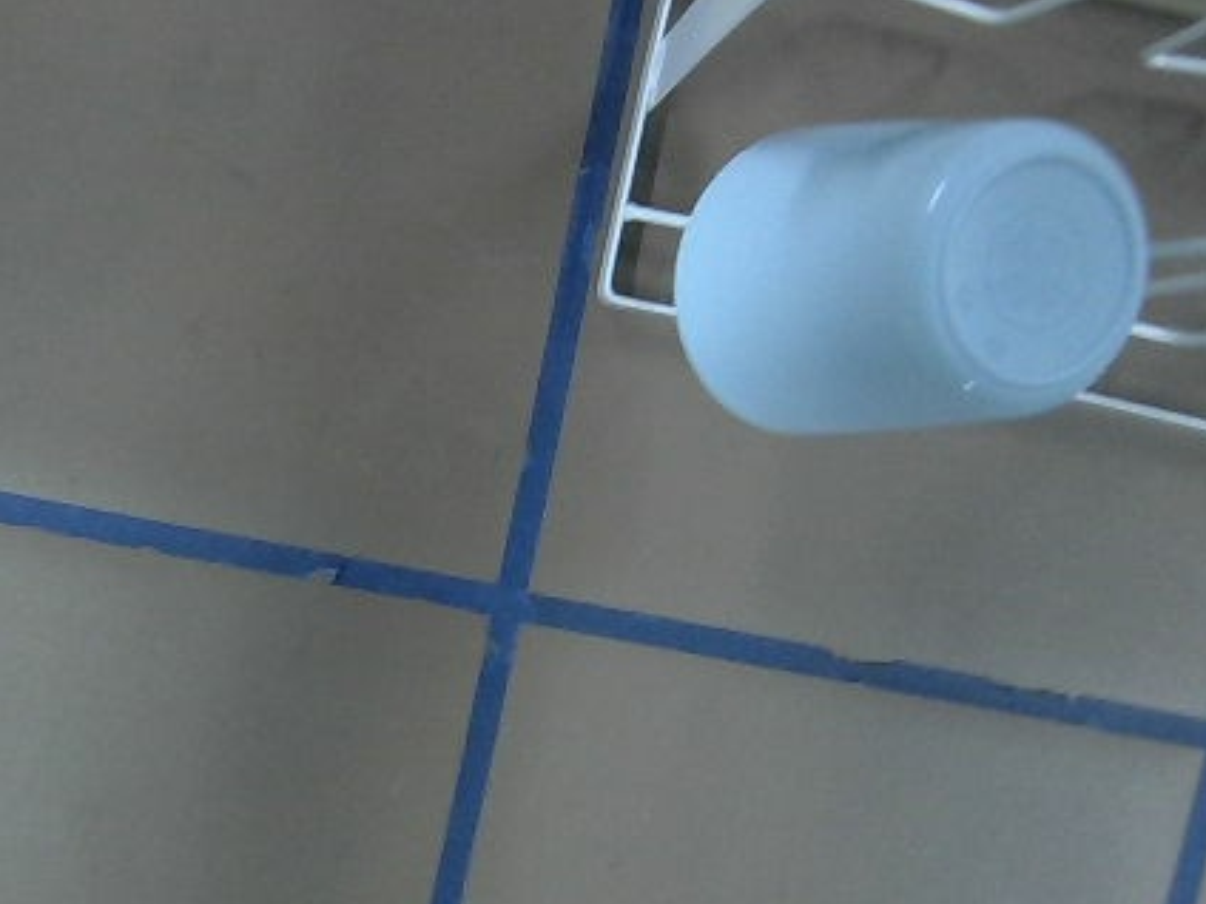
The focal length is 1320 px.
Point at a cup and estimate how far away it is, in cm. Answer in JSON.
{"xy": [880, 277], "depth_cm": 26.1}
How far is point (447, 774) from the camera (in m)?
0.428
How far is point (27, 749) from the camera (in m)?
0.426
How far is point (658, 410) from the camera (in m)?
0.415
